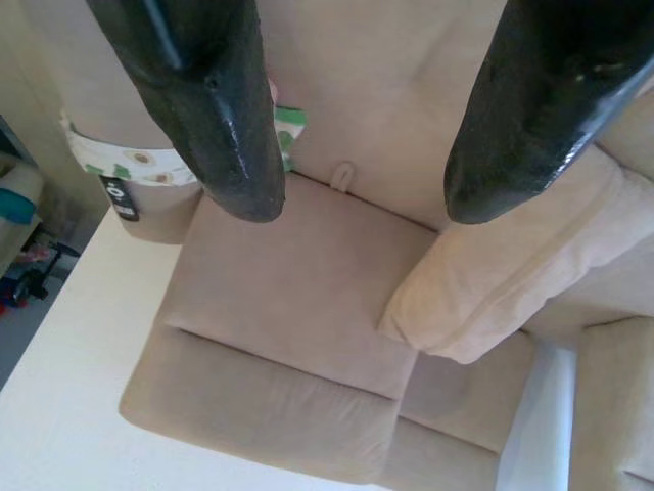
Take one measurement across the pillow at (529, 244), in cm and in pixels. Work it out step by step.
Actual size ~ 53.3 cm
Opposite edges: (397, 339), (632, 172)
Size in pixels = sqrt((632 - 397)**2 + (339 - 172)**2) = 288 px
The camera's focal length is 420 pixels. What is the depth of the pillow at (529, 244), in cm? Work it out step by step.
Distance from the camera = focal length * actual size / size in pixels = 420 * 53.3 / 288 = 77.7 cm
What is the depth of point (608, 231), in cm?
65.3
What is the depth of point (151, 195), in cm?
83.3
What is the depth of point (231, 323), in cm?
88.9
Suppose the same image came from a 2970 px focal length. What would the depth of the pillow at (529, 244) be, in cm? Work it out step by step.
Distance from the camera = focal length * actual size / size in pixels = 2970 * 53.3 / 288 = 549.7 cm
